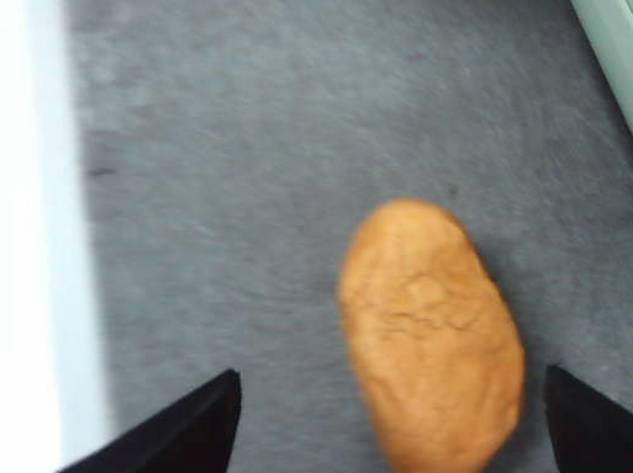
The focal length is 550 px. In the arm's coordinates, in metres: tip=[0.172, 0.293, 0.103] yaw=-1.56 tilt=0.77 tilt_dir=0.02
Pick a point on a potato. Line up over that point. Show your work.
Potato: pixel (432, 339)
Going straight down, the gripper lands at: (396, 407)
Offset right in the picture: about 0.010 m
Offset up in the picture: about 0.019 m
Picture right, in the arm's axes = (cos(yaw), sin(yaw)) = (cos(-1.56), sin(-1.56)) = (0.011, -1.000)
Picture up, in the arm's axes = (-sin(yaw), cos(yaw)) = (1.000, 0.011)
Move = offset right * picture right + offset up * picture up = 0.010 * (0.011, -1.000) + 0.019 * (1.000, 0.011) = (0.019, -0.010) m
New position = tip + move = (0.172, 0.293) + (0.019, -0.010) = (0.191, 0.283) m
Distance to move = sqrt(0.019^2 + (-0.010)^2) = 0.021 m
Already lined up (within 0.02 m)? 0.021 >= 0.02, so no
